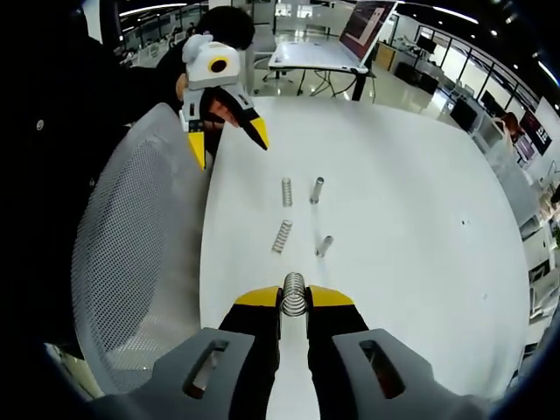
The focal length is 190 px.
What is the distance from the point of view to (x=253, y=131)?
240 millimetres

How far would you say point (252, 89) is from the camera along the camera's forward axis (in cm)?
193.5

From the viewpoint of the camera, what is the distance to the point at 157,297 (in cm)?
19.0

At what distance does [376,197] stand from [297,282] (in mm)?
277

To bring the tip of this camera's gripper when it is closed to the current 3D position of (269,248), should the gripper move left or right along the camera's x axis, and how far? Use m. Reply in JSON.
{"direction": "left", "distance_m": 0.032}

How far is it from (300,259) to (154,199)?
24.8cm

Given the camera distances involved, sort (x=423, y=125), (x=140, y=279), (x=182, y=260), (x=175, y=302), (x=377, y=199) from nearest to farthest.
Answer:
(x=140, y=279)
(x=175, y=302)
(x=182, y=260)
(x=377, y=199)
(x=423, y=125)

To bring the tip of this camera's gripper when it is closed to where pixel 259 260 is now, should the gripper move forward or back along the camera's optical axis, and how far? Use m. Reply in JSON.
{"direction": "forward", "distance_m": 0.140}

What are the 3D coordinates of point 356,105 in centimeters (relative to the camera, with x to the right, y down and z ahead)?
(23.4, -34.2, 52.9)

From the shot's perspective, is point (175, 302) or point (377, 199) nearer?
point (175, 302)

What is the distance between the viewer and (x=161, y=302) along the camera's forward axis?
0.629ft

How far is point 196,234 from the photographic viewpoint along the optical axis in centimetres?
29.6

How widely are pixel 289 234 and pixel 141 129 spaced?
295mm

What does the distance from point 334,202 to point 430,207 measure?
241 mm

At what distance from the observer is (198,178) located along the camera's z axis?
1.065ft

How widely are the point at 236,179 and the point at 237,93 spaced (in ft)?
0.530

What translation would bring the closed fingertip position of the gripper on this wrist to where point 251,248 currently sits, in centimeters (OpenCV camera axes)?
(-5.8, 0.2, 14.8)

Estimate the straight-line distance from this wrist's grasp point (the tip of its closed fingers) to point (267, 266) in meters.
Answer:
0.142

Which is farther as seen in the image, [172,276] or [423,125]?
[423,125]

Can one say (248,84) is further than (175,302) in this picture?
Yes

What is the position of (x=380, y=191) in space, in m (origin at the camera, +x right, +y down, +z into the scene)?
(0.189, -0.032, 0.344)

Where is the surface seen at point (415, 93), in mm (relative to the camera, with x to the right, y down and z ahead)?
(3012, -2674, 2966)

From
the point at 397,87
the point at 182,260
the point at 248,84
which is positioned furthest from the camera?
the point at 397,87

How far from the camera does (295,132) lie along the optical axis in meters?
0.423

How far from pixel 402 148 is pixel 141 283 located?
0.637 metres

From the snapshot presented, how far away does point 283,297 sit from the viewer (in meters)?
0.113

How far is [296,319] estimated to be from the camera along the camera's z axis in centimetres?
22.2
